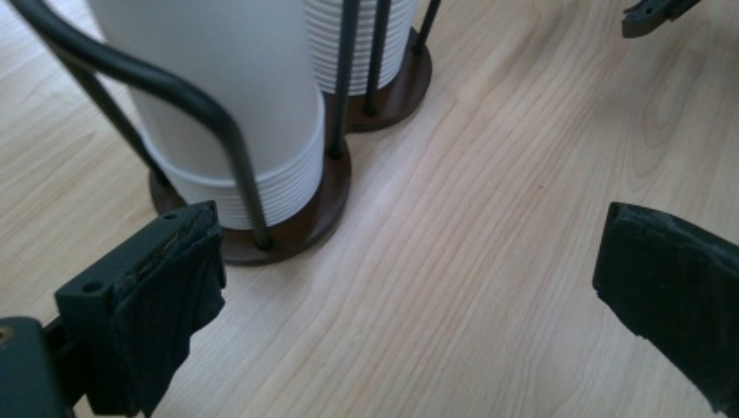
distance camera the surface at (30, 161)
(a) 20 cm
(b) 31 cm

(a)

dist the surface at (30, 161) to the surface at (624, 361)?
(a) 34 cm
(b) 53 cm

(a)

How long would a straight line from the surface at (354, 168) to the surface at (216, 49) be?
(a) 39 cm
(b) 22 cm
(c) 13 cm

(c)

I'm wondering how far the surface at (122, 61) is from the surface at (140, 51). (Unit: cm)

3 cm.

